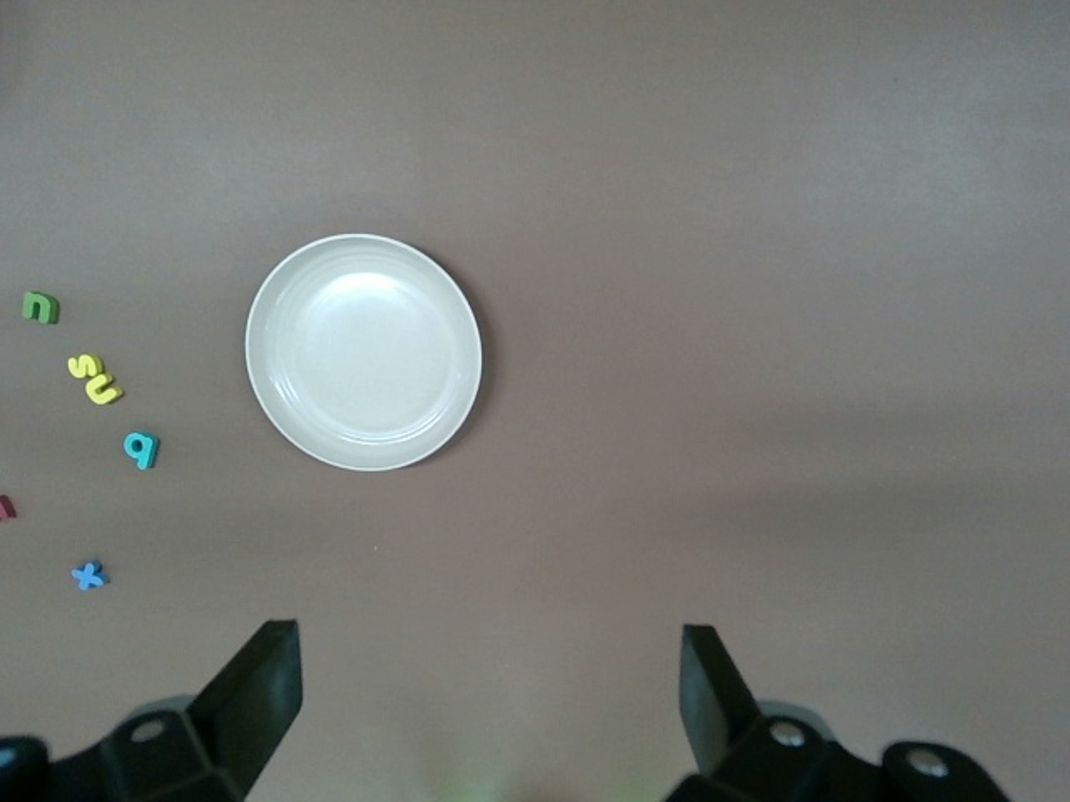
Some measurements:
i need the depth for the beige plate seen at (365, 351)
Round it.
The camera is 55 cm from the beige plate seen at (365, 351).
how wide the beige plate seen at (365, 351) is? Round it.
20 cm, roughly.
